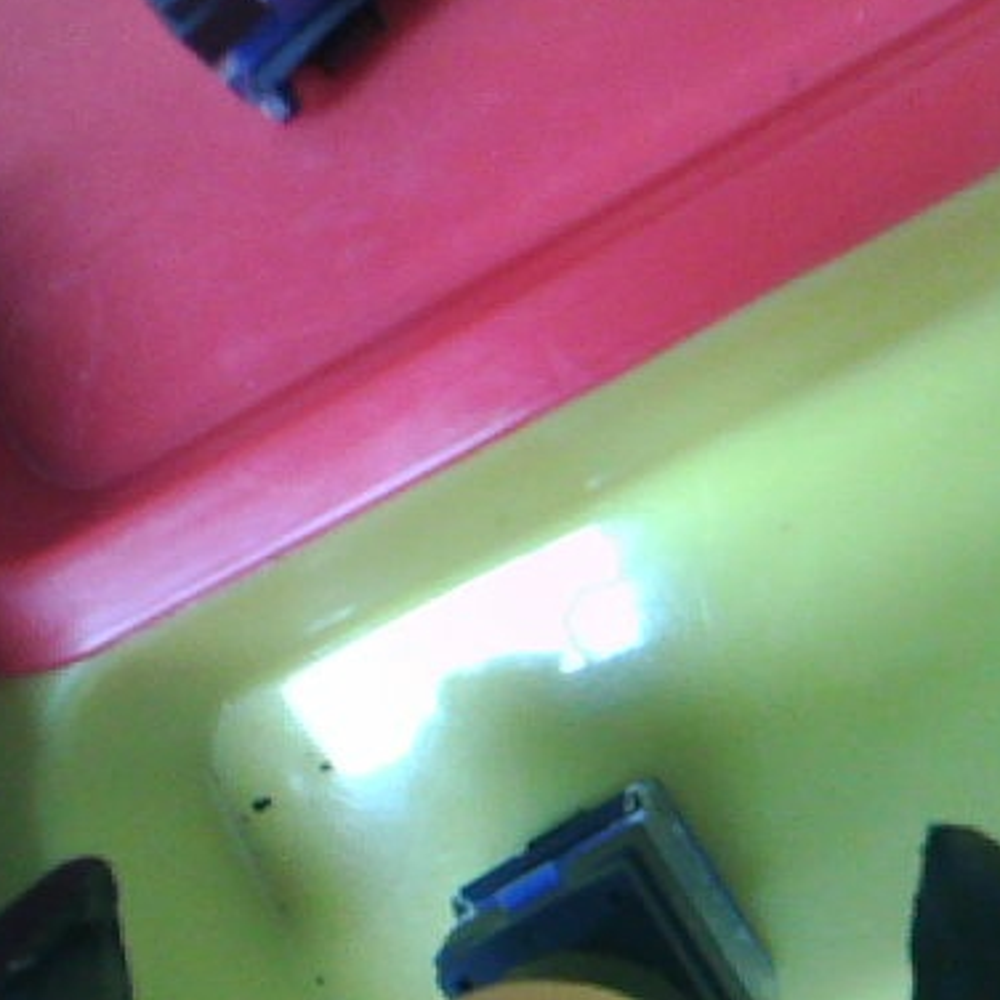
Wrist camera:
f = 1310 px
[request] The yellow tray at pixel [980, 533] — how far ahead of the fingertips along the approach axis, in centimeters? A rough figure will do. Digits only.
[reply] 7
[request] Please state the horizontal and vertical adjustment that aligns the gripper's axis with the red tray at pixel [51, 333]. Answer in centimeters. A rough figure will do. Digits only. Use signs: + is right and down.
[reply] (-7, -4)
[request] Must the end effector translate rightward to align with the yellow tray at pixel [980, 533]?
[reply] Yes.
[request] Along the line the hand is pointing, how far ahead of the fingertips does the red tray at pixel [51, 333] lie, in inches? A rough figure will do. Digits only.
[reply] 4
